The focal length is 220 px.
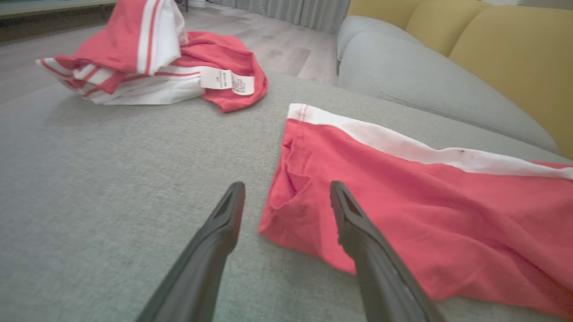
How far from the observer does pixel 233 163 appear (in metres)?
0.182

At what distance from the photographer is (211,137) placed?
0.200 metres

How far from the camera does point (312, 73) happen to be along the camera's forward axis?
1611mm

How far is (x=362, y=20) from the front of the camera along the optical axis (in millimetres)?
1802

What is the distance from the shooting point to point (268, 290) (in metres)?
0.122

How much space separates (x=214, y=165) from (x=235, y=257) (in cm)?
7.8

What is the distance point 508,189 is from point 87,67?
1.252 ft

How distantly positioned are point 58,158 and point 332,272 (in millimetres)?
216

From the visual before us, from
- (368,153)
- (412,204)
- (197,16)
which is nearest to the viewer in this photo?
(412,204)

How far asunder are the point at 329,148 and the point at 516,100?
40.29 inches

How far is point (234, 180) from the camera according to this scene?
17.0 cm

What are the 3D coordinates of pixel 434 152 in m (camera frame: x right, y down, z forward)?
(0.142, -0.019, 0.209)

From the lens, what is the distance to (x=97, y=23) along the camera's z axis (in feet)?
5.172

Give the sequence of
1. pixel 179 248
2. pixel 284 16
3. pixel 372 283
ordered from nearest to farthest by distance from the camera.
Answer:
1. pixel 372 283
2. pixel 179 248
3. pixel 284 16

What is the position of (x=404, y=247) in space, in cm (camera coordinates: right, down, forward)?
(7.3, 4.7, 13.6)

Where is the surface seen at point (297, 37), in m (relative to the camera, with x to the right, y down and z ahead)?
(0.113, -1.512, 2.439)

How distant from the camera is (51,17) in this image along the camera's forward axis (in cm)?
131.0

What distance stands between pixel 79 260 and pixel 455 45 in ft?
6.103

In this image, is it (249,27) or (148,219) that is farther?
(249,27)

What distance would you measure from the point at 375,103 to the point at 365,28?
56.79 inches

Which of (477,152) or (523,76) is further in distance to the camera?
(523,76)

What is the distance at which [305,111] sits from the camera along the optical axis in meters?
0.225

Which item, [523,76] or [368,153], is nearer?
[368,153]
